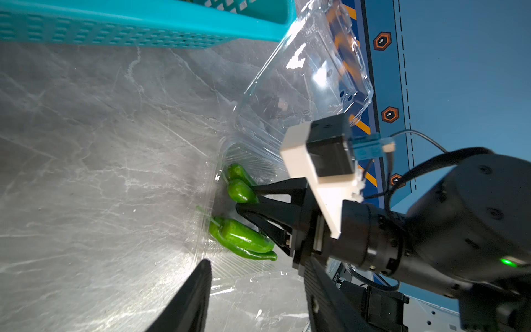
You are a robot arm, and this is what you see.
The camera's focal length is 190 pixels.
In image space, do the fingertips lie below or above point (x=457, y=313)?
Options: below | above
above

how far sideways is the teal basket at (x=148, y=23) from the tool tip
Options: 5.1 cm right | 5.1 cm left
5.1 cm left

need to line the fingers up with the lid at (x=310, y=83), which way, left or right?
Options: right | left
right

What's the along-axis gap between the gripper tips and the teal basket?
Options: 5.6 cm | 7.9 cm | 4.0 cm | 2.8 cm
4.0 cm

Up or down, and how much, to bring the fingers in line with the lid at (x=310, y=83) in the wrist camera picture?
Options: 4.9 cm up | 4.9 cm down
4.9 cm up

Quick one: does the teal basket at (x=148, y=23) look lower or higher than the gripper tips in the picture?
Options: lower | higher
higher

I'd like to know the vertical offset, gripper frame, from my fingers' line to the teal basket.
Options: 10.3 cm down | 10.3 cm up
10.3 cm up

